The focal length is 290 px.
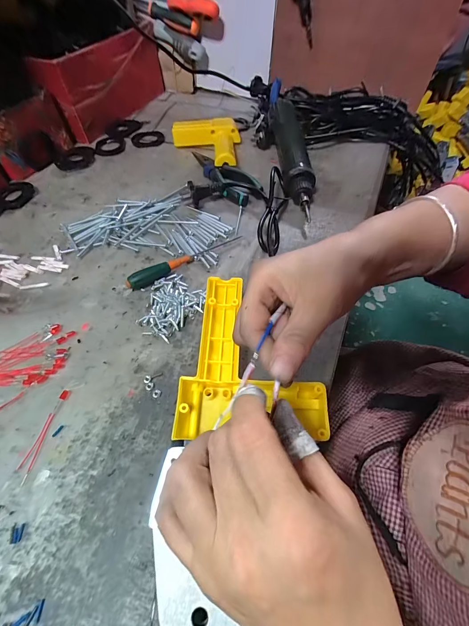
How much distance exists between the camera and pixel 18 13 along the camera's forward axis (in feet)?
1.67

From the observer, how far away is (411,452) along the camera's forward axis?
0.817 ft

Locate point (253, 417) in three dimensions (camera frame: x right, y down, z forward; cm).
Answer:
(0.8, 4.5, 12.5)

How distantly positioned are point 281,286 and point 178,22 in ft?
2.20

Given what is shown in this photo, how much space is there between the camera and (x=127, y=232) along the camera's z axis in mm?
377

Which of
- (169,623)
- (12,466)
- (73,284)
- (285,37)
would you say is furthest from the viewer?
(285,37)

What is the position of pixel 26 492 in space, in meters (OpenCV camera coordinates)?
(-0.156, 0.134, 0.217)

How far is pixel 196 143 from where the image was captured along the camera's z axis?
1.626 feet

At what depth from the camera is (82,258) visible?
0.36 m

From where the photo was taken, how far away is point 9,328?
0.30 meters

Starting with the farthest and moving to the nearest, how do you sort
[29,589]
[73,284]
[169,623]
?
[73,284]
[29,589]
[169,623]

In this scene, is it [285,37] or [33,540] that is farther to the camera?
[285,37]

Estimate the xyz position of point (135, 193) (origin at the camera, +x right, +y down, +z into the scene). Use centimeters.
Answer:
(-14.7, -17.9, 43.4)

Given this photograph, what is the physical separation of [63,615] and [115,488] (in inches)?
2.74

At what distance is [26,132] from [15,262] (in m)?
0.23

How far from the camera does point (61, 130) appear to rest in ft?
1.61

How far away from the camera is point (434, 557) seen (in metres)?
0.21

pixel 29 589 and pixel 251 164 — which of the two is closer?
pixel 29 589

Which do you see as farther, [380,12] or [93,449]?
[380,12]

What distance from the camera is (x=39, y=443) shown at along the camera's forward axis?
23.7 cm

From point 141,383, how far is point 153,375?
0.01 m

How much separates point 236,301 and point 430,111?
7.102 feet

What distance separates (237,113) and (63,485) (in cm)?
67.5
